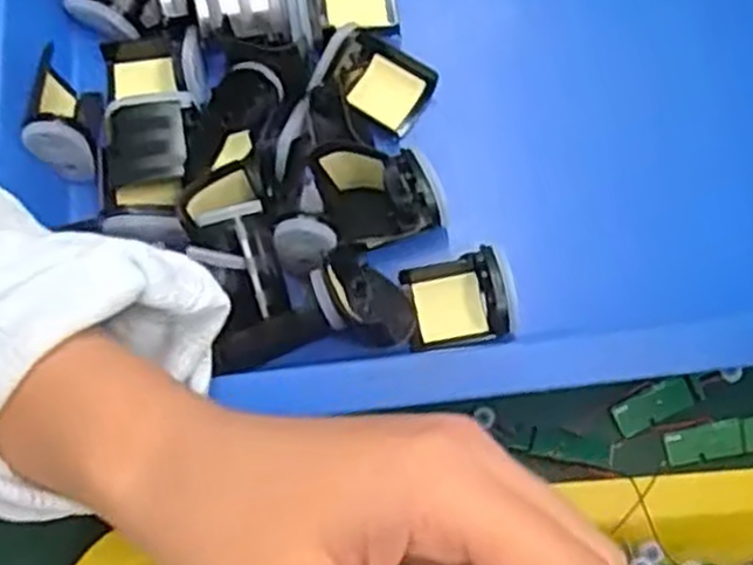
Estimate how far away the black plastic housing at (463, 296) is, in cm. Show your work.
Edge pixels: (410, 310), (510, 288)
True size ≈ 3.8 cm
Apparent size = √((510 − 410)² + (310 − 288)²) = 102 px
Focal length ≈ 870 px
Distance = focal length × true size ÷ apparent size = 870 × 3.8 ÷ 102 = 32.4 cm
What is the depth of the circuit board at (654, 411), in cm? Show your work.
Edge pixels: (613, 425), (699, 384)
True size ≈ 3.5 cm
Apparent size = √((699 − 613)² + (425 − 384)²) = 95 px
Distance = focal length × true size ÷ apparent size = 870 × 3.5 ÷ 95 = 32.1 cm
